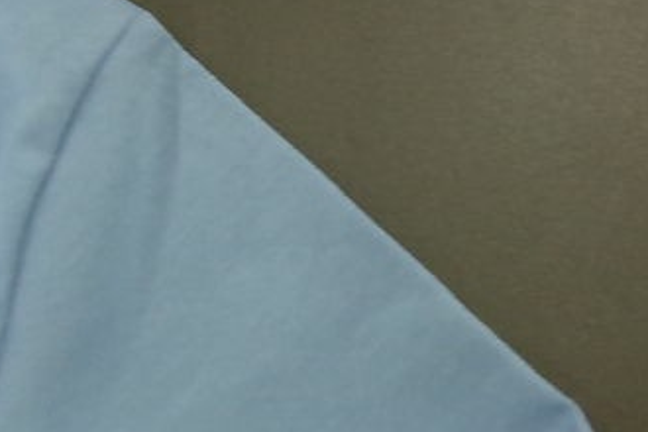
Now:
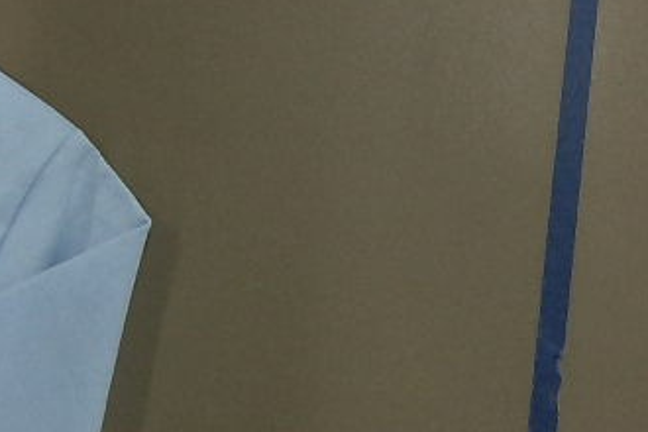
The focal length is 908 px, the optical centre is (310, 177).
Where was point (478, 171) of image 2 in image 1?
out of view
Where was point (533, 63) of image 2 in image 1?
out of view
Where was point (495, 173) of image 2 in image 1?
out of view
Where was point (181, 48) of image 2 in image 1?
out of view
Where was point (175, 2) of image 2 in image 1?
out of view
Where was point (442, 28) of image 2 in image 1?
out of view
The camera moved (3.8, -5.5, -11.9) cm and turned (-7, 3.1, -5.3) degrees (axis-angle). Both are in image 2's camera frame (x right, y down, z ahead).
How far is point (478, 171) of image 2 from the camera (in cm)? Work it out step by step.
Same point in image 1: out of view, so can't triangulate
Depth ≈ 33.5 cm
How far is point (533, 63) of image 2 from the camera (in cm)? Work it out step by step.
Same point in image 1: out of view, so can't triangulate
Depth ≈ 34.1 cm
